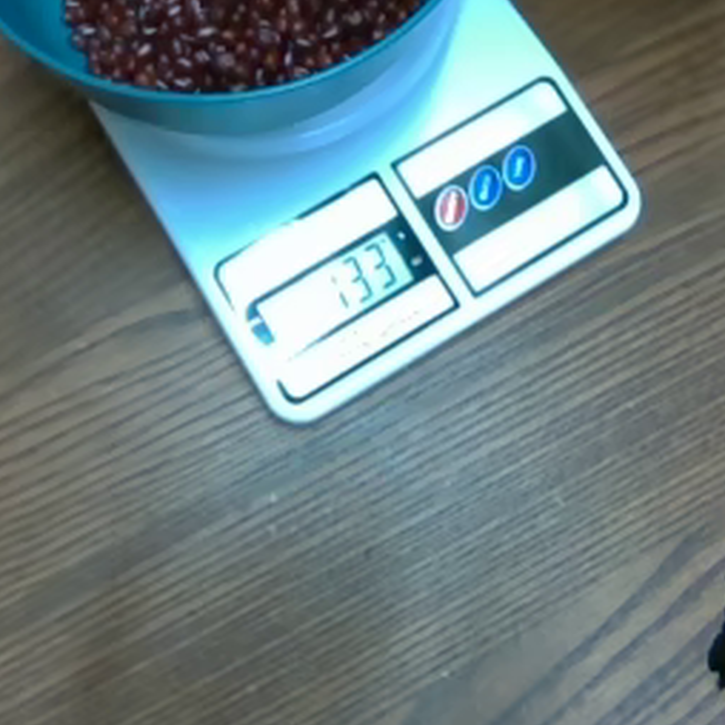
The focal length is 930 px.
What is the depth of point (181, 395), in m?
0.33
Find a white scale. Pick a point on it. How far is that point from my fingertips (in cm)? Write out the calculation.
Where the fingertips would meet: at (288, 610), depth ≈ 9.5 cm
White scale: at (366, 224), depth ≈ 32.5 cm
Ahead = object depth - fingertip depth = 32.5 - 9.5 = 23.0 cm
Right of the fingertips ≈ 2.5 cm
Down from the fingertips ≈ -5.4 cm
Distance = √(ahead² + right² + down²) = √(23.0² + 2.5² + (-5.4)²) = 23.8 cm
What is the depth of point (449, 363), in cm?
33.1
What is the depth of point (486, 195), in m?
0.33
